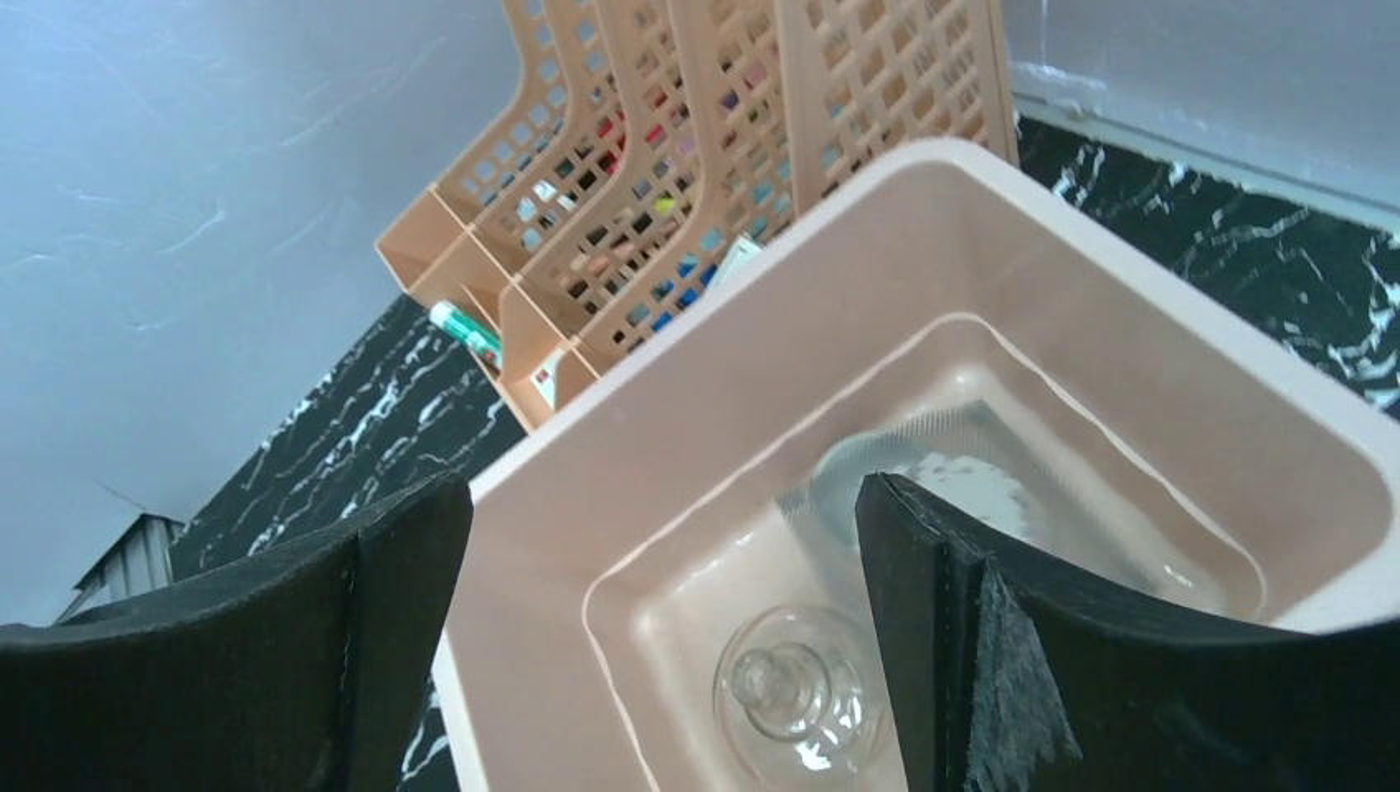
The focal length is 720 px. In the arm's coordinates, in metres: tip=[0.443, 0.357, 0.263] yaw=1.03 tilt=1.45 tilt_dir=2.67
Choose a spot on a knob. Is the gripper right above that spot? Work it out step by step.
Knob: pixel (789, 693)
Going straight down, the gripper lands at: (911, 678)
Gap right in the image ≈ -0.037 m
Gap up in the image ≈ -0.013 m
Image right, in the arm's axes = (cos(yaw), sin(yaw)) = (cos(1.03), sin(1.03)) = (0.515, 0.857)
Image up, in the arm's axes = (-sin(yaw), cos(yaw)) = (-0.857, 0.515)
Move = gap right * image right + gap up * image up = -0.037 * (0.515, 0.857) + (-0.013) * (-0.857, 0.515) = (-0.008, -0.038) m
Goal = tip + move = (0.443, 0.357) + (-0.008, -0.038) = (0.435, 0.319) m
Distance to move = sqrt((-0.008)^2 + (-0.038)^2) = 0.039 m
Lined up (within 0.02 m)? 0.039 >= 0.02, so no
